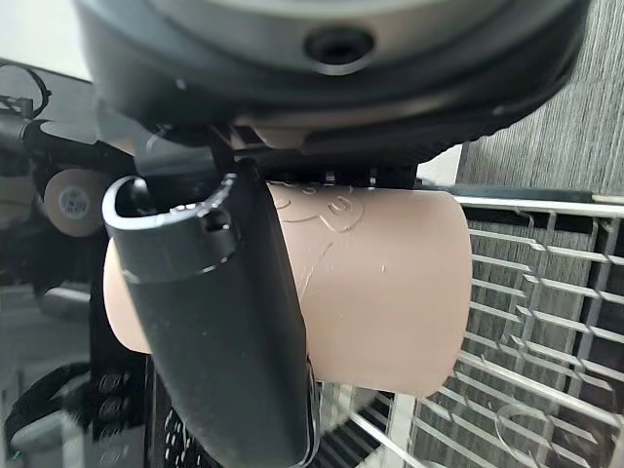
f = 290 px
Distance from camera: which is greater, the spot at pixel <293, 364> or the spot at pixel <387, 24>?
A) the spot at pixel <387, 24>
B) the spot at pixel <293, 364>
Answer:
B
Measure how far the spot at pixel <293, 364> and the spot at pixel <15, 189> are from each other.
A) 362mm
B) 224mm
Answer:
B
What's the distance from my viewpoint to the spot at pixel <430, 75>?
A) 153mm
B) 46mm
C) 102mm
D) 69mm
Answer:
B
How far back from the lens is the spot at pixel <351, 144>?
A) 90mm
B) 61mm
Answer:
B
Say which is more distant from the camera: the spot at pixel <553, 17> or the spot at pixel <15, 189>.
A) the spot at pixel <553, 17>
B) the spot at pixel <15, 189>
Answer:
B
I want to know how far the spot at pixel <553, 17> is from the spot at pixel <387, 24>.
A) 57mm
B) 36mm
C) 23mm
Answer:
C
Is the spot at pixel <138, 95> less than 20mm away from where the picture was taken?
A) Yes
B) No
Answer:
B
